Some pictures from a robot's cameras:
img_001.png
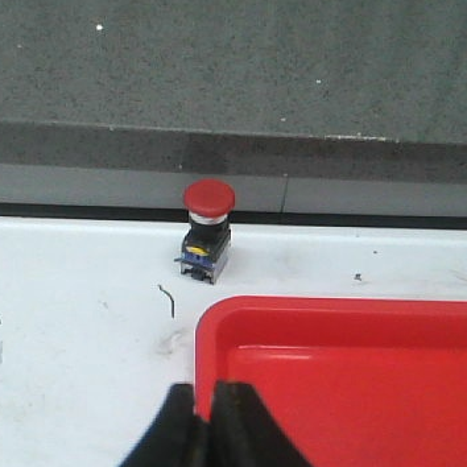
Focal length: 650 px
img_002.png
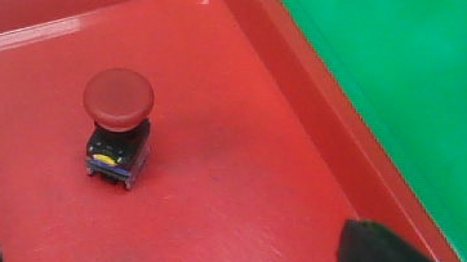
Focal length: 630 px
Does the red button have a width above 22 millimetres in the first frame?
yes
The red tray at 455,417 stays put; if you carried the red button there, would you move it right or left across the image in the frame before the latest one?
right
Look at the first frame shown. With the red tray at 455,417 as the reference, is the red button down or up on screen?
up
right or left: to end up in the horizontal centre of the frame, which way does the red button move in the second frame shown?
right
